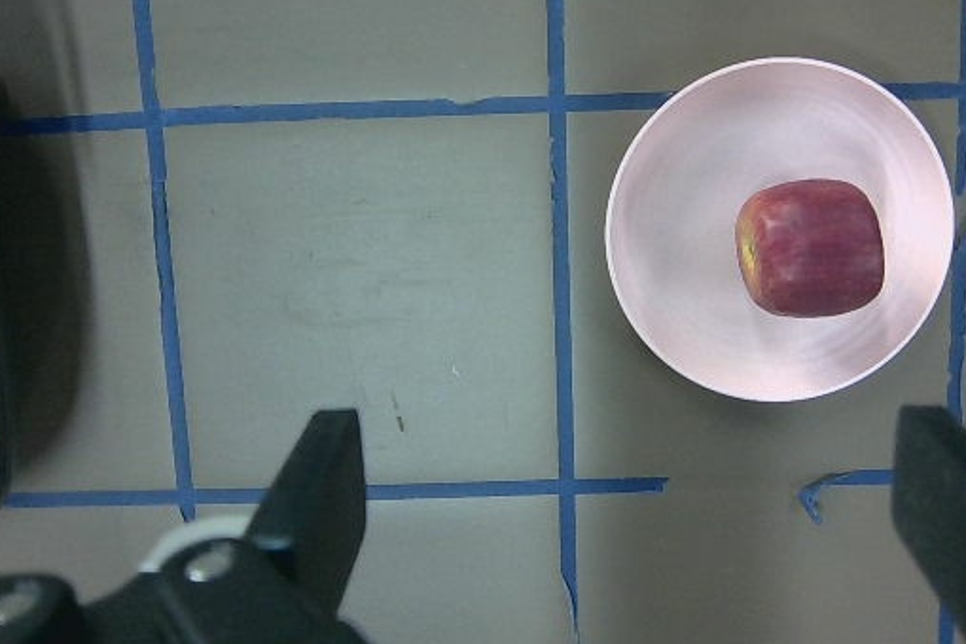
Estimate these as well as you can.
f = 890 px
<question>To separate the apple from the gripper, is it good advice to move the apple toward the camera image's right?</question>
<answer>yes</answer>
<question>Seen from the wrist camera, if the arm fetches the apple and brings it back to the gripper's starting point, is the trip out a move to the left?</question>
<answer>no</answer>
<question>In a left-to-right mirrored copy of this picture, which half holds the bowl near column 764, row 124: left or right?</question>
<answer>left</answer>
